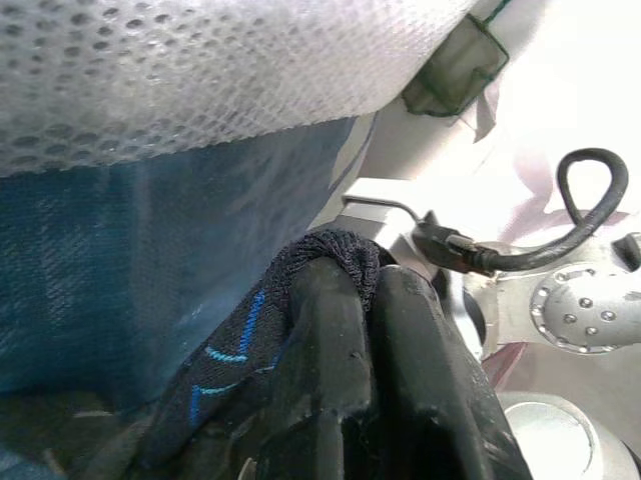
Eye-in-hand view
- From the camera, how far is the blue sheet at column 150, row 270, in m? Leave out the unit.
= 0.239
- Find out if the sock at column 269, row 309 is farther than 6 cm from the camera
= Yes.
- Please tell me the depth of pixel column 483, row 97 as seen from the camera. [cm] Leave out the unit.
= 48.0
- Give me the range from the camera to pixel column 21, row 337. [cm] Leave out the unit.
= 20.1
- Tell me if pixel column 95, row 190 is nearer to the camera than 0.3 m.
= Yes.
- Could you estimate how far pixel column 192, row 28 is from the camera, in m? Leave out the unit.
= 0.136
